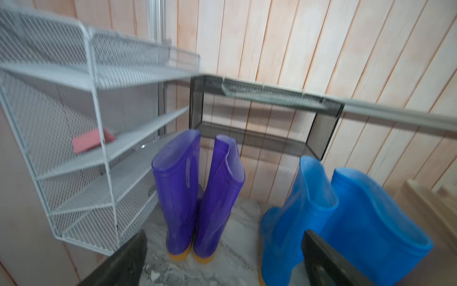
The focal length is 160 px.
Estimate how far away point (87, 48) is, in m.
0.133
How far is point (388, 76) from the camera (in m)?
0.420
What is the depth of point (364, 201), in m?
0.264
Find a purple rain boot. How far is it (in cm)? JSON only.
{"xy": [175, 163], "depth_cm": 26.5}
